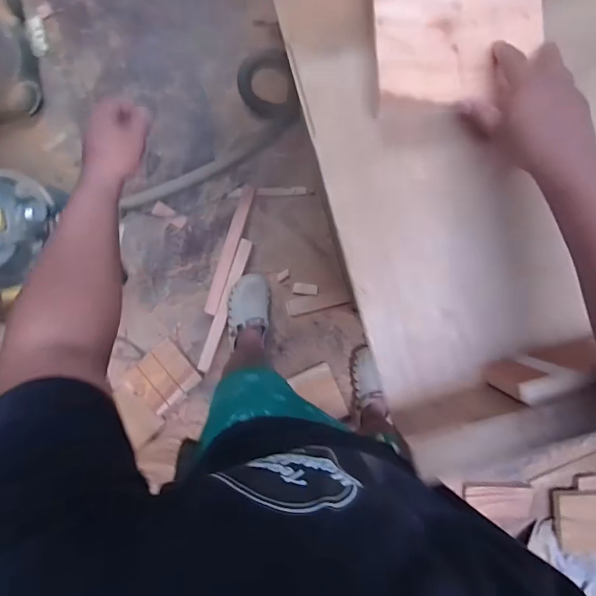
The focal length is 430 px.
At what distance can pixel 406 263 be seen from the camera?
1.625 feet

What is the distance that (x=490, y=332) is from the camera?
49.8 cm

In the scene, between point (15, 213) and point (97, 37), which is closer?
point (15, 213)

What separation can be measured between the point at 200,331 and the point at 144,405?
282mm

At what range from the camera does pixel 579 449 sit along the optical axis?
1.37 meters

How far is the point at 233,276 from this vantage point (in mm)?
1352

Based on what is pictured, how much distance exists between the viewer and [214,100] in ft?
4.51

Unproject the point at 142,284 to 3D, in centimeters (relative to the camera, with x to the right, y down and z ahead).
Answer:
(-49.3, -4.4, 138.1)

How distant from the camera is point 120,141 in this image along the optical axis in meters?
0.51

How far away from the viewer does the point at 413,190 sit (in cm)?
48.4

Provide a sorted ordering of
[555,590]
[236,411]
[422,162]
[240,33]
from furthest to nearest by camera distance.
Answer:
[240,33]
[236,411]
[422,162]
[555,590]

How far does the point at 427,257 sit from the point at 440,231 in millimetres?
34

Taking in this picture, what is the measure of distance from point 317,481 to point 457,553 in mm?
98

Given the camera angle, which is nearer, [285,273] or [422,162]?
[422,162]

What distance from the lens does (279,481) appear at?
0.26 m

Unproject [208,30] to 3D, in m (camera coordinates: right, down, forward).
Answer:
(-0.277, -0.832, 1.337)

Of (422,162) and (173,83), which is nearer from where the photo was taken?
(422,162)

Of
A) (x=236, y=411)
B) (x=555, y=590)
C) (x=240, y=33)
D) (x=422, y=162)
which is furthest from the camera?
(x=240, y=33)

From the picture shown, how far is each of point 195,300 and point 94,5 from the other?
0.99 meters

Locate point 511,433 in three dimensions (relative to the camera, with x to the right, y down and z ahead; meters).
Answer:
(0.195, 0.124, 0.397)

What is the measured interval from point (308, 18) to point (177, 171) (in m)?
0.97

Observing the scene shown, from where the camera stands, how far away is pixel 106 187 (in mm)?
484

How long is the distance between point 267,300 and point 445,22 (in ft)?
3.27
